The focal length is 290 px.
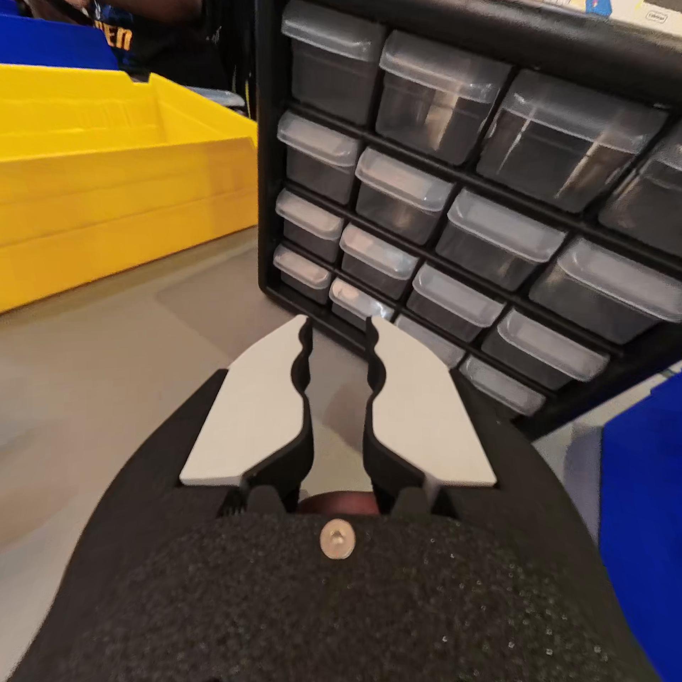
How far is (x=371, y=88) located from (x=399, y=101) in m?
0.02

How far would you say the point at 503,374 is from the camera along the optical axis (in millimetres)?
199

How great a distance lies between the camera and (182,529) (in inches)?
2.11

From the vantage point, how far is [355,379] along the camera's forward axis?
0.24 m

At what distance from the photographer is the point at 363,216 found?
7.65 inches

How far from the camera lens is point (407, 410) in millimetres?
79

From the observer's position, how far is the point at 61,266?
8.76 inches

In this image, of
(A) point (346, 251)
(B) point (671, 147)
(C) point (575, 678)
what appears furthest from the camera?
(A) point (346, 251)

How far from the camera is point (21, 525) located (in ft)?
0.47

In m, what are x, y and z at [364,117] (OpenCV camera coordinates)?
(0.013, -0.124, 0.159)

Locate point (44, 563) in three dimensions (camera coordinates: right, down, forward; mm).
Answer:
(-141, 106, 137)

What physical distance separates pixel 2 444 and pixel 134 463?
17.9 centimetres

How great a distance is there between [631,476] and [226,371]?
27.8cm

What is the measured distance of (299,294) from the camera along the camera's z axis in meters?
0.27

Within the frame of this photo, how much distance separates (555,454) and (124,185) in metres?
0.41

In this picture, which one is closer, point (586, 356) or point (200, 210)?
point (586, 356)

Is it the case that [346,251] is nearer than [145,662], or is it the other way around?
[145,662]

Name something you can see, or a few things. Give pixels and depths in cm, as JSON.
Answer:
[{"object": "blue bin", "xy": [649, 498], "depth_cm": 17.8}]
